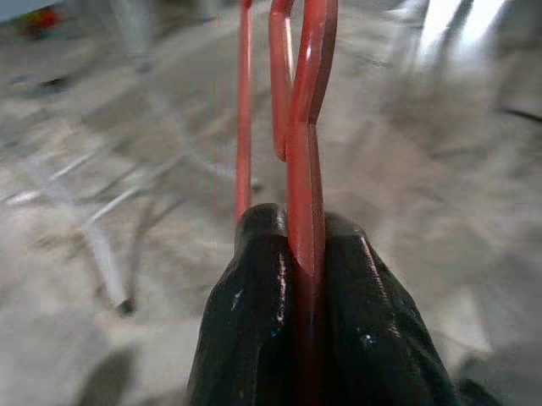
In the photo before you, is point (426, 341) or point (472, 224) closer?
point (426, 341)

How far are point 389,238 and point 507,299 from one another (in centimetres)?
30.6

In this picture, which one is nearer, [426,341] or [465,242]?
[426,341]

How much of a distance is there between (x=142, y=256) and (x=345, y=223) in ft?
3.11

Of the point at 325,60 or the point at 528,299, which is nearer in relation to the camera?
the point at 325,60

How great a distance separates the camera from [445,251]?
2.951 feet

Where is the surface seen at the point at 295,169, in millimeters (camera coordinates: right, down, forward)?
(5, -7, 79)

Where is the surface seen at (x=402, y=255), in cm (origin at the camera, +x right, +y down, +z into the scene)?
(33.0, 14.4, 89.7)

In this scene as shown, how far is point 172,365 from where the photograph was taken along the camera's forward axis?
2.599ft

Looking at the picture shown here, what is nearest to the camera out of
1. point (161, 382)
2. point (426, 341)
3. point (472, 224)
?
point (426, 341)

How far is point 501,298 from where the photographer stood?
2.753 ft

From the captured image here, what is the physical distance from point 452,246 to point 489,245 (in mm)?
98

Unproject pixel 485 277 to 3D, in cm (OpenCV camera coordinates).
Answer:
(52.6, 19.5, 86.4)

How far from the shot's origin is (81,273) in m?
0.92

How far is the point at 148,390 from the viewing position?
771 millimetres

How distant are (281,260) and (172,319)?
86.3cm

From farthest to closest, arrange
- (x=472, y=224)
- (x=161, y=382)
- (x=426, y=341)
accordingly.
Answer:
(x=472, y=224) → (x=161, y=382) → (x=426, y=341)

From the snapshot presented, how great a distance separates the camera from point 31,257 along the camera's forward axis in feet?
3.11

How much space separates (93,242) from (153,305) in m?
0.27

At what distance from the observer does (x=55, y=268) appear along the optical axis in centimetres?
92.7

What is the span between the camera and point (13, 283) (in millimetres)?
910

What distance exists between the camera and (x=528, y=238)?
91.7 cm
